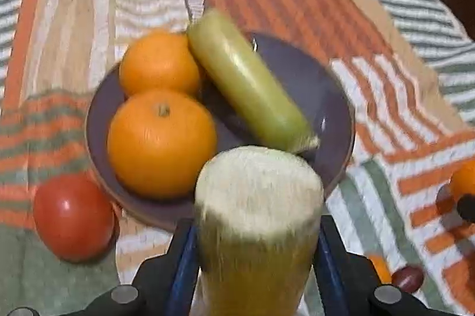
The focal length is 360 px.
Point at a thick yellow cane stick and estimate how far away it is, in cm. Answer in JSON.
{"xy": [254, 244], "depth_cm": 9.2}
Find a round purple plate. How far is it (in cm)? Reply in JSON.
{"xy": [330, 104], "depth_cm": 27.1}
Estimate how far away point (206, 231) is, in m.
0.098
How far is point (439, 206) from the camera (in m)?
0.236
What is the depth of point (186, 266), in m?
0.090
